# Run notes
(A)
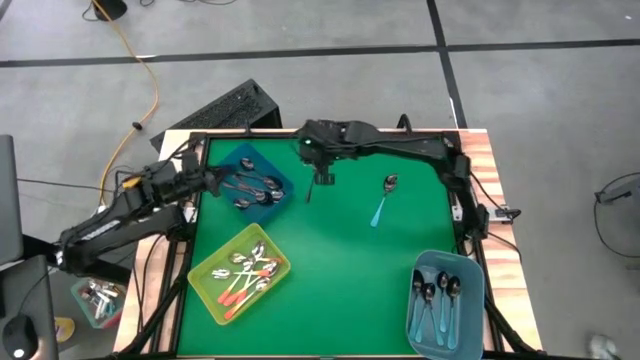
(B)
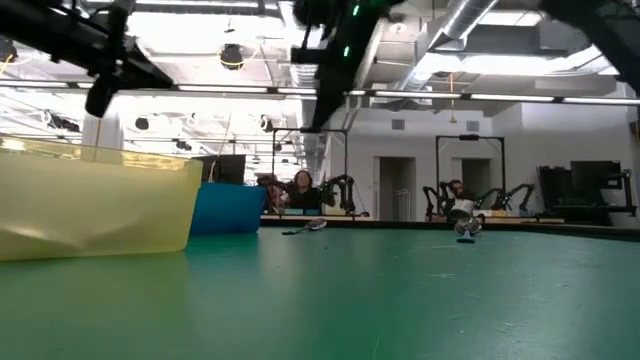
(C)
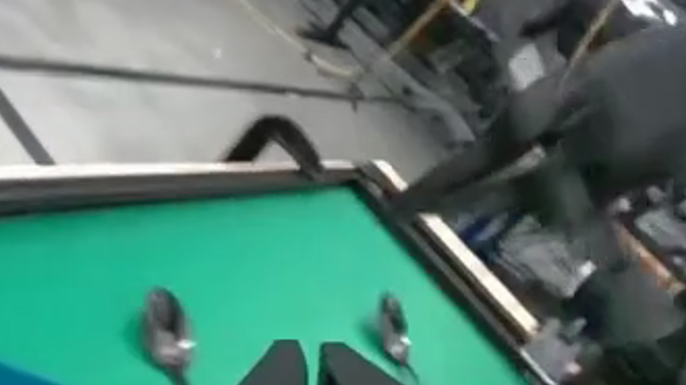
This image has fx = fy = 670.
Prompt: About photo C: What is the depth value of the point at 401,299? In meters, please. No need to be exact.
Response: Roughly 0.7 m from the viewpoint.

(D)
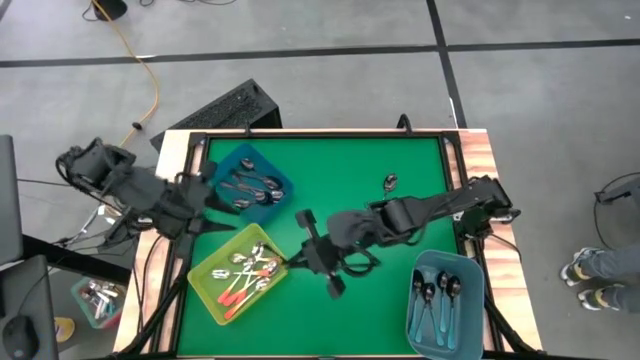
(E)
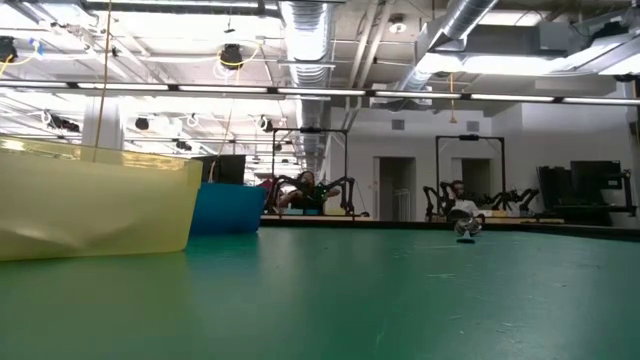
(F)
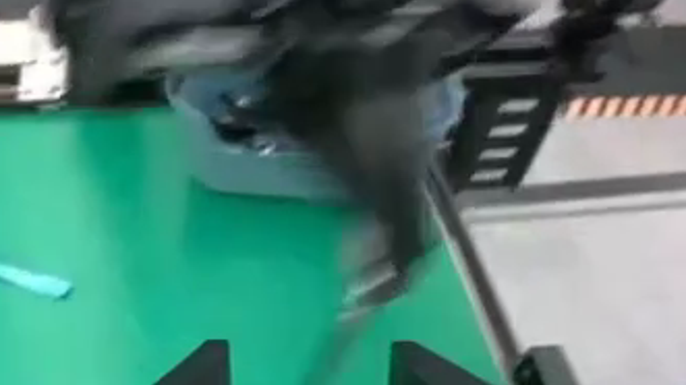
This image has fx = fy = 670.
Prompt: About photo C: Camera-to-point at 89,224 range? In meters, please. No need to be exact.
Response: Roughly 0.5 m.

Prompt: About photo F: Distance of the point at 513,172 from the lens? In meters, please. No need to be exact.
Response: I'd say 1.0 m.

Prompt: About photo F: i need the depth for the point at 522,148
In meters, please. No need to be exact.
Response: It's about 1.0 m away.

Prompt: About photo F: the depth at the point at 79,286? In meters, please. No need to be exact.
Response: Its depth is about 0.6 m.

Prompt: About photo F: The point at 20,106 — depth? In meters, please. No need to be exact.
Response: 0.7 m or so.

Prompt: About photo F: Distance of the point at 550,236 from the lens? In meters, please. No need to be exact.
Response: Depth: 2.0 m.

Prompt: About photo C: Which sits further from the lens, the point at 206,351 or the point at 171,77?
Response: My answer is the point at 171,77.

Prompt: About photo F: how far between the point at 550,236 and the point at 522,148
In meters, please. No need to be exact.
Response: Approximately 1.1 m.

